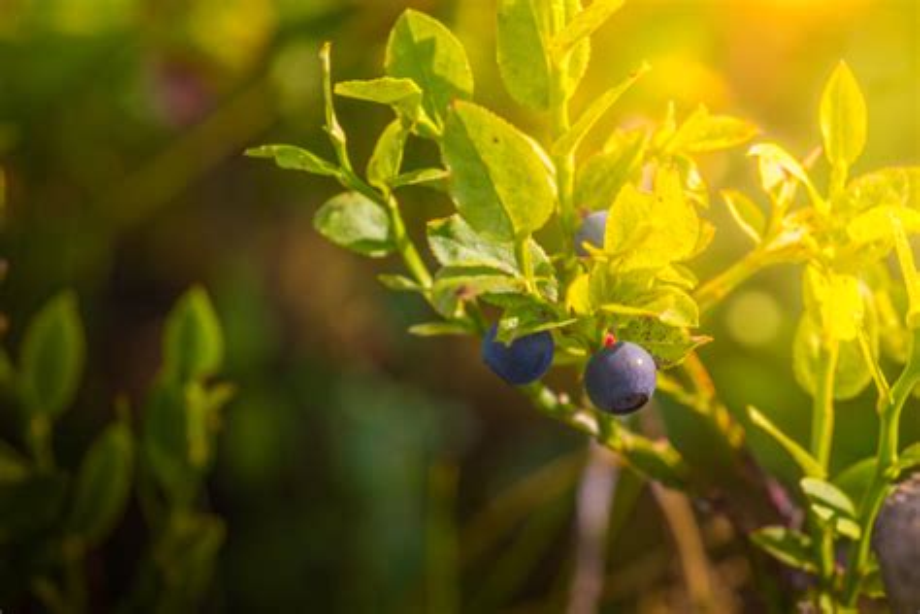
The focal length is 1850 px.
In this image, is the blueberry at 519,356 over 10 in away from the camera?
[a] No
[b] Yes
=> a
Which is further off, the spot at 43,358 or the spot at 466,138?
[a] the spot at 466,138
[b] the spot at 43,358
=> b
What is the distance between the stem at 556,135 and the green leaf at 495,173, measured point to point?
=> 0.5 in
